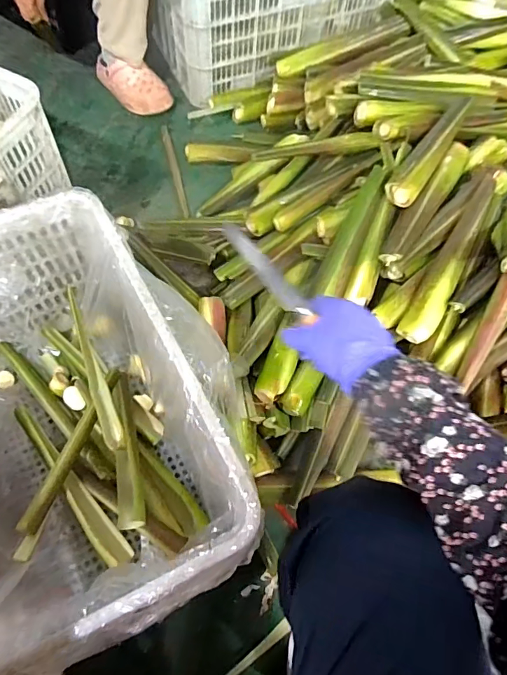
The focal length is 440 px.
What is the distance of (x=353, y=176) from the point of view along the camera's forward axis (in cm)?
96.3

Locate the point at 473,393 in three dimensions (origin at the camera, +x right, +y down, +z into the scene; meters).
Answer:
(0.397, 0.112, 0.806)

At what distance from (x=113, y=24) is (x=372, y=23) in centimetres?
67.6

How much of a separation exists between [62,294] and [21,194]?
19.5cm

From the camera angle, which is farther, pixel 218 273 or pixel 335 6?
pixel 335 6

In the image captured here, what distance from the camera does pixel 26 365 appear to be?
2.778ft

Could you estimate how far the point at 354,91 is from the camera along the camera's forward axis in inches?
42.39

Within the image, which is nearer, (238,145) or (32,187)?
(32,187)

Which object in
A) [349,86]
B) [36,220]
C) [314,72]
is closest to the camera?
[36,220]

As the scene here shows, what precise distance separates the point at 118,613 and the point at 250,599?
13.86 inches

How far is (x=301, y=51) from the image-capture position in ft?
4.08

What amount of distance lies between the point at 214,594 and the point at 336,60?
1.25m

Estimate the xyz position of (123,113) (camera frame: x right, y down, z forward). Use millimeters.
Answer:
(-352, -581, 1285)

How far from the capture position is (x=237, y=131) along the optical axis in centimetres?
126.5

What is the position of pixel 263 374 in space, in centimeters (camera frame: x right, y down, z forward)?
(1.7, 7.6, 79.3)

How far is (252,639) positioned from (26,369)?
64.2 centimetres

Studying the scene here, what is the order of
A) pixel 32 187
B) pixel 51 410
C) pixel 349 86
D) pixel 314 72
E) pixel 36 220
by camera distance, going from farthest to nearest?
pixel 314 72 → pixel 349 86 → pixel 32 187 → pixel 51 410 → pixel 36 220

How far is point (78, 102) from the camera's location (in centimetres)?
127.8

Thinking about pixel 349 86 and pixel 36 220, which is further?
pixel 349 86

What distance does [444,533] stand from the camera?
0.33 metres

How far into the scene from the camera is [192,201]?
1.12 metres

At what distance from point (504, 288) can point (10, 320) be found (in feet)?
2.83

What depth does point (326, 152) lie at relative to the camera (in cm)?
108.6
